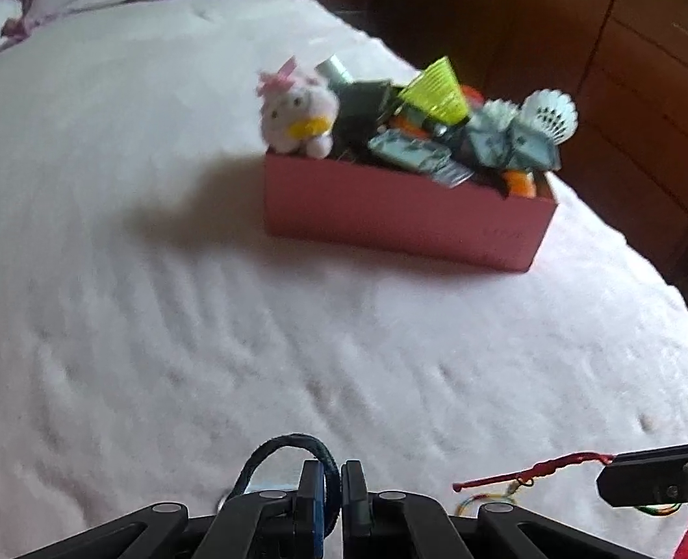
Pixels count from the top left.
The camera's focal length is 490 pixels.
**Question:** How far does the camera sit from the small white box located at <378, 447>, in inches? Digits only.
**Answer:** Not found.

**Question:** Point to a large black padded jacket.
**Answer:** No large black padded jacket in view.

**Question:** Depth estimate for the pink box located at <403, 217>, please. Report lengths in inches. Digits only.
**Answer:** 18.5

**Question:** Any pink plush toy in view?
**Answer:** Yes.

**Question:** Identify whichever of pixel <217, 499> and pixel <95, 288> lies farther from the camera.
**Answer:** pixel <95, 288>

